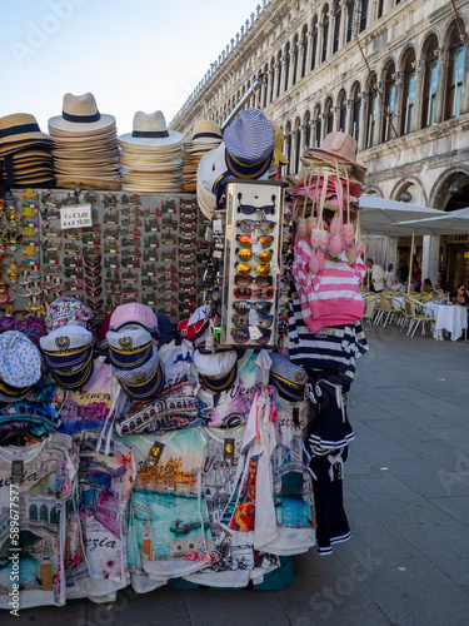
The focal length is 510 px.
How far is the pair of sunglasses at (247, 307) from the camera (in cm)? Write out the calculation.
Edges: (232, 307), (271, 308)
Physical size ≈ 18.1 cm
Size in the image = √((271 − 232)² + (308 − 307)²) = 39 px
Depth = focal length × physical size / size in the image = 510 × 18.1 / 39 = 236.7 cm
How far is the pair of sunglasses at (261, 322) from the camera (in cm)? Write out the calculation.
Edges: (231, 320), (273, 321)
Physical size ≈ 19.5 cm
Size in the image = √((273 − 231)² + (321 − 320)²) = 42 px
Depth = focal length × physical size / size in the image = 510 × 19.5 / 42 = 236.8 cm
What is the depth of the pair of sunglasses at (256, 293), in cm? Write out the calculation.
Edges: (233, 293), (273, 293)
Physical size ≈ 19.1 cm
Size in the image = 273 − 233 = 40 px
Depth = focal length × physical size / size in the image = 510 × 19.1 / 40 = 243.5 cm
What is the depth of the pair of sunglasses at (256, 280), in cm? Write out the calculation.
Edges: (234, 280), (272, 281)
Physical size ≈ 17.8 cm
Size in the image = √((272 − 234)² + (281 − 280)²) = 38 px
Depth = focal length × physical size / size in the image = 510 × 17.8 / 38 = 238.9 cm
